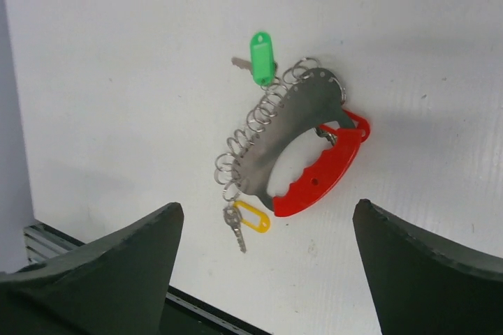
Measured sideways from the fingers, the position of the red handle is 2 inches to the right.
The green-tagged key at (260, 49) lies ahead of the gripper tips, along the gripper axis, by 7 inches.
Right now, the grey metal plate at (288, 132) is 6 inches from the gripper tips.
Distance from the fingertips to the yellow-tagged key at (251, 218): 7 inches.
